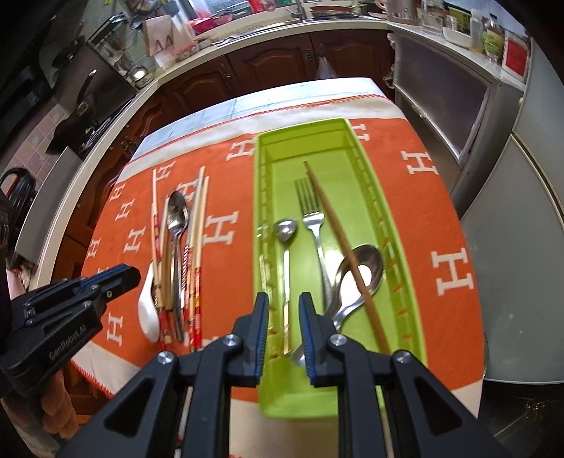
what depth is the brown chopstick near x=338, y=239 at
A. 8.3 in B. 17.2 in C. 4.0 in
A
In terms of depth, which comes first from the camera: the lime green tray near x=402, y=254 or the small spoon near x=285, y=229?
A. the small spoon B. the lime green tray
B
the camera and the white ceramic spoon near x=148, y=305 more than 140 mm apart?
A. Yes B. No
A
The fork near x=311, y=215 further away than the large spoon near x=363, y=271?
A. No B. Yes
B
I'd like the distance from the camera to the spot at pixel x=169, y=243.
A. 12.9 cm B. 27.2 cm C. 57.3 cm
B
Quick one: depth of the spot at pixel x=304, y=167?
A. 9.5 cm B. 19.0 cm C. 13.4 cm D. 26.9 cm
D
